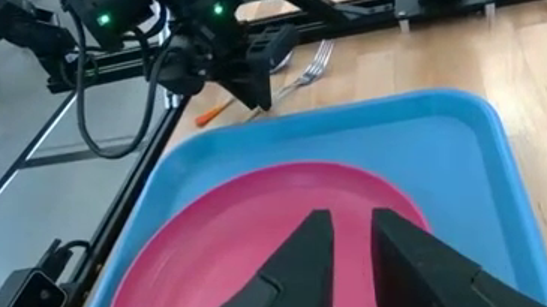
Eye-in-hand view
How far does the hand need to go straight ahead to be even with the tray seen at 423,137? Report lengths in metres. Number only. 0.349
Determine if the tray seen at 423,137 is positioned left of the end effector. no
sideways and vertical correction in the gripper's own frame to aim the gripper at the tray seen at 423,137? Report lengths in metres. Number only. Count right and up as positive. 0.092, -0.094
